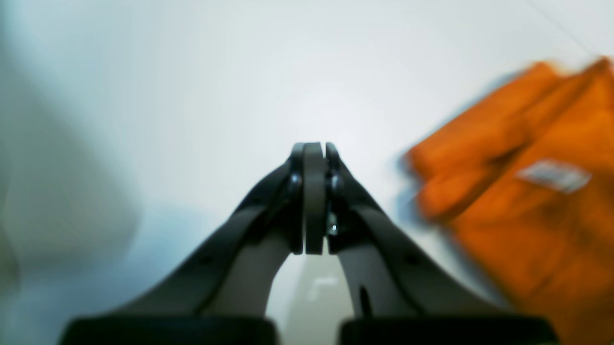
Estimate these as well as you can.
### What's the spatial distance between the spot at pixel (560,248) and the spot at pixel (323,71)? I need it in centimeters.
~24.8 cm.

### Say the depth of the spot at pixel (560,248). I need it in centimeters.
~20.7 cm.

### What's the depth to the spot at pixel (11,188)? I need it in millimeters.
~283 mm.

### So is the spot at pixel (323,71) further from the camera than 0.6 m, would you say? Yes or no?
No.

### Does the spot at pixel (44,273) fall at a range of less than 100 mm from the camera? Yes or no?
No.

